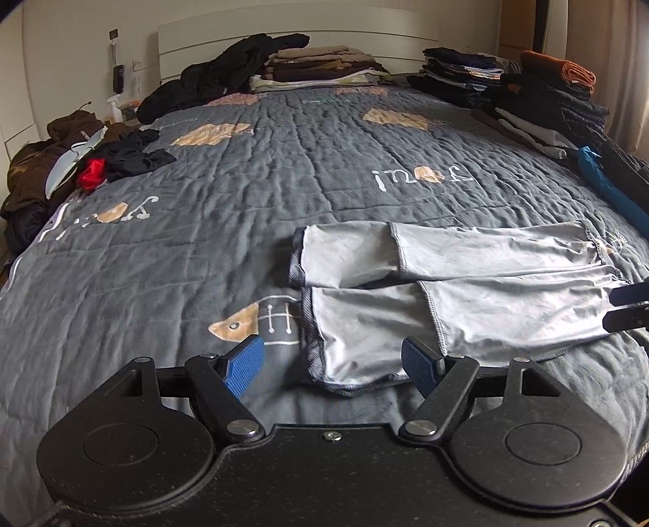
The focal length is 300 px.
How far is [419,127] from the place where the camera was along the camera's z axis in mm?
754

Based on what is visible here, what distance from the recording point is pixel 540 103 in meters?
0.62

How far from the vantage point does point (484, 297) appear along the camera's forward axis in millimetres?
277

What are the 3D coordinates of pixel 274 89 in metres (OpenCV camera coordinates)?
(-0.253, -0.788, 1.162)

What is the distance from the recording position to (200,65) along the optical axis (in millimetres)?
1132

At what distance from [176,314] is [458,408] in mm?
272

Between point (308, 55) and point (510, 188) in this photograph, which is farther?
point (308, 55)

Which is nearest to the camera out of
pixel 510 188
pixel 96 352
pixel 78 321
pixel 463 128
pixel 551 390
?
pixel 551 390

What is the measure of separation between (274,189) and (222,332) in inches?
10.49

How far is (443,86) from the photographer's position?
1.14 m

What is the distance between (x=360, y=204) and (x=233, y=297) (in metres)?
0.23

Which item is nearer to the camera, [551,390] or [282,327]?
[551,390]

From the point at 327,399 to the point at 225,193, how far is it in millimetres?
356

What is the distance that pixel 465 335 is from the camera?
239mm

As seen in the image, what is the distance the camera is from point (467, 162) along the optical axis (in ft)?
1.86

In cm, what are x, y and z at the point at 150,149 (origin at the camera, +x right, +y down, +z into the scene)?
(-49.6, -32.2, 67.5)

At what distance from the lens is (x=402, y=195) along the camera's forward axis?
1.456 ft

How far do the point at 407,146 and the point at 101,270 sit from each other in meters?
0.62

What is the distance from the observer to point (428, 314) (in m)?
0.26

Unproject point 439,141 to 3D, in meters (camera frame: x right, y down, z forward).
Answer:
(0.266, -0.313, 0.673)

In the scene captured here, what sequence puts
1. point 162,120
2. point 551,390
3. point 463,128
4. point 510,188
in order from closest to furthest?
point 551,390 → point 510,188 → point 463,128 → point 162,120

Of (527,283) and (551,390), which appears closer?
(551,390)

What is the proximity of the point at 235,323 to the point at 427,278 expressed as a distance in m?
0.19
